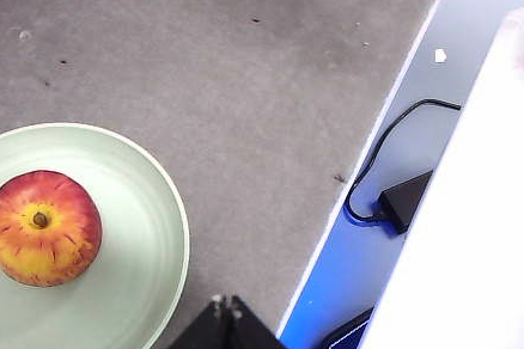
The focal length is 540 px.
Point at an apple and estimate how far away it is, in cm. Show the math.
Position in the image: (41, 219)
Edge pixels: (25, 173), (61, 282)
Span in pixels = √((61 - 25)² + (282 - 173)²) = 115 px
Actual span ≈ 7.5 cm
Depth = focal length × actual span / span in pixels = 540 × 7.5 / 115 = 35.2 cm
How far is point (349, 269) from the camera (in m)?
1.116
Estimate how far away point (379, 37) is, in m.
0.447
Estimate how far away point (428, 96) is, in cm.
121.1
